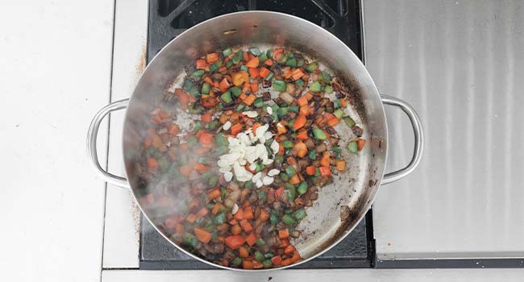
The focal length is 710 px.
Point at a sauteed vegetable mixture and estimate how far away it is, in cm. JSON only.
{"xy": [243, 155], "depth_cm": 89.4}
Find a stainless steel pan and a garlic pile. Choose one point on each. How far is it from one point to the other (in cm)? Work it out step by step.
Stainless steel pan: at (305, 43), depth ≈ 91.6 cm
Garlic pile: at (249, 156), depth ≈ 89.5 cm
Offset in the image plane ≈ 16.3 cm
Depth offset = 91.6 − 89.5 = 2.1 cm
Straight-line distance = √(offset in the image plane² + depth offset²) = √(16.3² + 2.1²) = 16.4 cm
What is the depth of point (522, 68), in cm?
89.4
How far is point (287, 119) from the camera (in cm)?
91.5
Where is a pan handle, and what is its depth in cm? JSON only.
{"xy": [93, 143], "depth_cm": 81.3}
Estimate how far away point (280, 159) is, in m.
0.899
